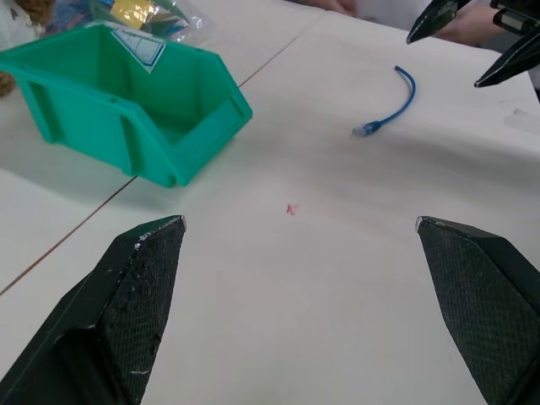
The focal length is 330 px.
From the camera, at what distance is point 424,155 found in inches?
13.36

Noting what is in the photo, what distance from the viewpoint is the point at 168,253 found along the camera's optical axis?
0.086 metres

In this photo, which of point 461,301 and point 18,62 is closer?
point 461,301

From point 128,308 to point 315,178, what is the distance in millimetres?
243

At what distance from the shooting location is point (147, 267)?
0.073m

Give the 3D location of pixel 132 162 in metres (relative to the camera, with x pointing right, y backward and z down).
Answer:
(-0.109, -0.262, -0.033)

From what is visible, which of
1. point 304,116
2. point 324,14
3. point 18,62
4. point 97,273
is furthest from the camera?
point 324,14

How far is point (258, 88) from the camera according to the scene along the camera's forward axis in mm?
405

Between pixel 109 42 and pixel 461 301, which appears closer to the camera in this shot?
pixel 461 301

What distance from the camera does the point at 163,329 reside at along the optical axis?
0.080m

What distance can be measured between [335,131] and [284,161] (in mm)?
82

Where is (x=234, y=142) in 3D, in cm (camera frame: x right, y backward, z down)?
(-3.4, -31.9, -5.9)

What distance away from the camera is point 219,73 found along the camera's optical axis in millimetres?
294

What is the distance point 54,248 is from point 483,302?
0.241 meters

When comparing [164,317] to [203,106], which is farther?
[203,106]

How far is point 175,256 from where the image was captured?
92 mm

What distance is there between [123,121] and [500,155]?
372mm

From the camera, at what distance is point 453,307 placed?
0.081 m

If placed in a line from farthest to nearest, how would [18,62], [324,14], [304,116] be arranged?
[324,14], [304,116], [18,62]

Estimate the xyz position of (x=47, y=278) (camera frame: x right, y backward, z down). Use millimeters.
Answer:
(-138, -205, 47)

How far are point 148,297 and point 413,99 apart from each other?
0.447 m

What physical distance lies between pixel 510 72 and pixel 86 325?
0.979 ft

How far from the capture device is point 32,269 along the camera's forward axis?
20.8 cm
